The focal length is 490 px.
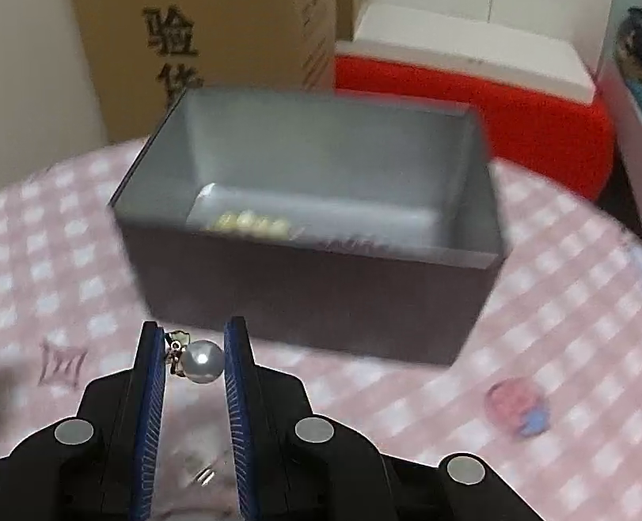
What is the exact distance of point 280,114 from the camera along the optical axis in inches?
9.05

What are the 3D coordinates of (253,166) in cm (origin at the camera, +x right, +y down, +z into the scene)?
(-3.5, -5.0, 25.7)

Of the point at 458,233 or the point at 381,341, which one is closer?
the point at 381,341

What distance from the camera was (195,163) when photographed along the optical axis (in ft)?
0.824

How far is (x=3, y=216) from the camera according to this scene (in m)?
0.255

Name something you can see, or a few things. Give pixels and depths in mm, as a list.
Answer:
- pearl earring (202,361): 127 mm
- grey metal box (469,179): 227 mm

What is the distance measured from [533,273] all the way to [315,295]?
13.3 cm

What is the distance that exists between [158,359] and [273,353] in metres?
0.110

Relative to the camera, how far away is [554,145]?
114.5cm

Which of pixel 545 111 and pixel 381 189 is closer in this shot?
pixel 381 189

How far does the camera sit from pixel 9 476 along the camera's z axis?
5.9 centimetres

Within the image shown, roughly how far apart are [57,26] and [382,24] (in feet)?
2.753

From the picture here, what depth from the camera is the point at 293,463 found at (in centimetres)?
7.9

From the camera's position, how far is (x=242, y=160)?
10.03 inches

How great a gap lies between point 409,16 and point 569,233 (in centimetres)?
121.9

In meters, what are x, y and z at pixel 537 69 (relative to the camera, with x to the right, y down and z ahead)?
(0.576, -0.450, 1.089)

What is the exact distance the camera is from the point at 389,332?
191 mm

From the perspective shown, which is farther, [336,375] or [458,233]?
[458,233]
